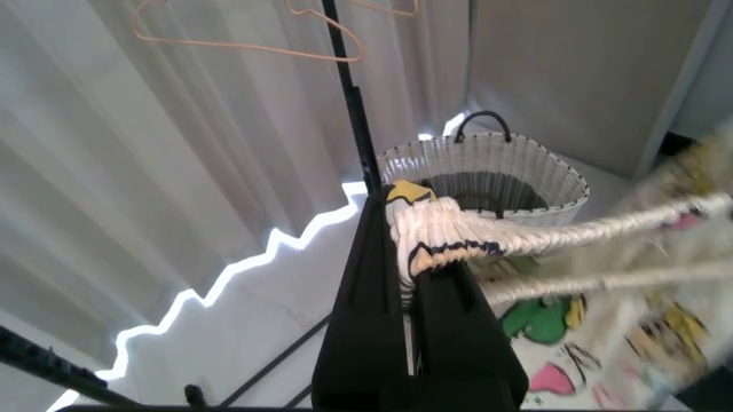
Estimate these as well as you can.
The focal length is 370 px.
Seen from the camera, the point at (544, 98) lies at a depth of 151.7cm.
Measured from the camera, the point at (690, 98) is 123.0cm away.
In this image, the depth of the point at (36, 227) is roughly 87.5cm.
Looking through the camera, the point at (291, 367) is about 116.0cm away.
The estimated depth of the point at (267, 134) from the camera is 109.1cm.
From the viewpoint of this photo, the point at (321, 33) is 105.5cm away.
